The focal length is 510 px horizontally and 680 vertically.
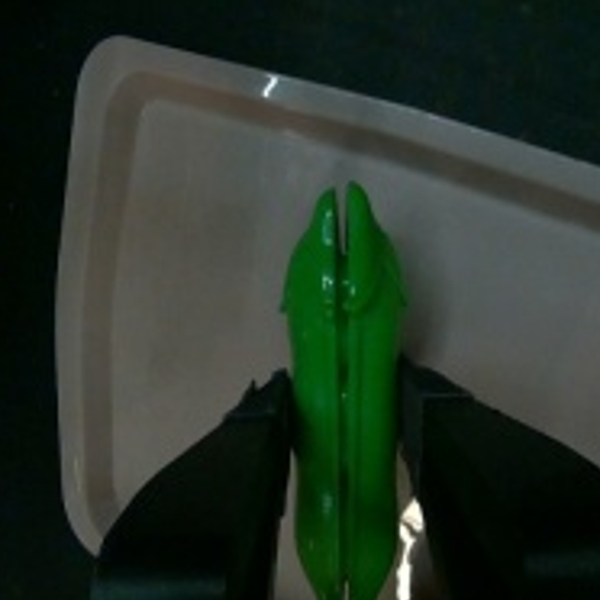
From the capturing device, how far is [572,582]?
6.8cm

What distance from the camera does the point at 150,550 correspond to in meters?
0.07

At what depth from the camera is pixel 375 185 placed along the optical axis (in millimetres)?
152

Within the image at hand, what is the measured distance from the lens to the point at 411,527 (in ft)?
0.55

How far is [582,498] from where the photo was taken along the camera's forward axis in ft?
0.25

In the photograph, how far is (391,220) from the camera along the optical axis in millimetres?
152

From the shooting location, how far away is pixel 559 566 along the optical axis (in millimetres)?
68

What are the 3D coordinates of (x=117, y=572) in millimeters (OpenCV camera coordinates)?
(-26, 29, 71)

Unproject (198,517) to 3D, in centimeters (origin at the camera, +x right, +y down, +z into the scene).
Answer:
(-1.6, 2.5, 7.8)

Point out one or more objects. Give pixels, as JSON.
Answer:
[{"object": "pea", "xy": [343, 372]}, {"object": "plate", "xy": [182, 211]}]

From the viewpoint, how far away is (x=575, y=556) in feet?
0.23
